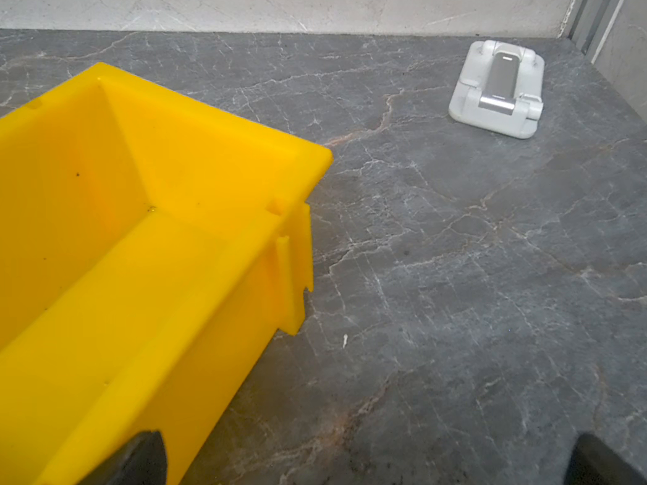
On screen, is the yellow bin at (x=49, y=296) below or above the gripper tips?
above
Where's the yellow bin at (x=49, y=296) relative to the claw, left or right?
left
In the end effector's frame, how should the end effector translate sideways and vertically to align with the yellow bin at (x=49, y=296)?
15.5 cm left; 3.0 cm down
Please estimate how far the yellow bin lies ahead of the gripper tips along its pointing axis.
roughly 9.2 cm
